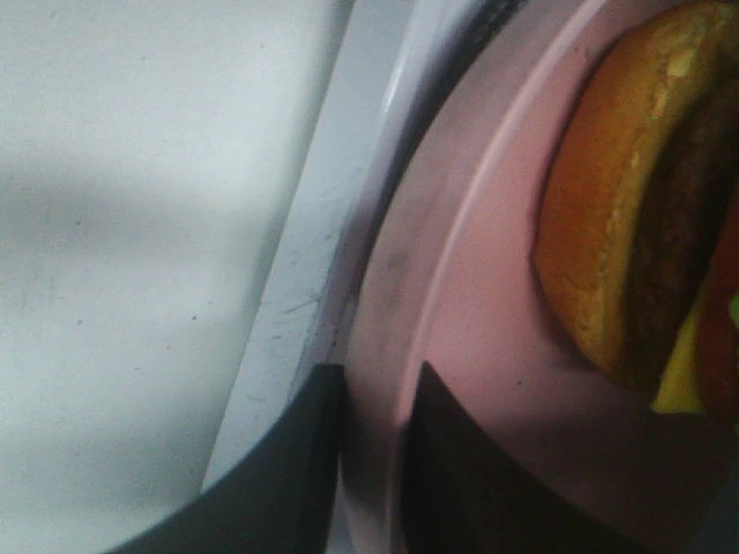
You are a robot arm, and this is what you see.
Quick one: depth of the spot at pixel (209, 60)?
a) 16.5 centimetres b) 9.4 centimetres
a) 16.5 centimetres
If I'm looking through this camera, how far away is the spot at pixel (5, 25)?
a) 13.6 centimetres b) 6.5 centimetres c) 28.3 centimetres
a) 13.6 centimetres
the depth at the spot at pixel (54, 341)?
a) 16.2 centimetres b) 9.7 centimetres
a) 16.2 centimetres
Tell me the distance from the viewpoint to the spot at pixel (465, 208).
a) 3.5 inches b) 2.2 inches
a) 3.5 inches
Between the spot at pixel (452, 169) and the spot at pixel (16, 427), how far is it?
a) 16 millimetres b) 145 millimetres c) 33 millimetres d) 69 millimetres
b) 145 millimetres
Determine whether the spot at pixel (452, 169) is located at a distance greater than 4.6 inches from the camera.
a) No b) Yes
a) No
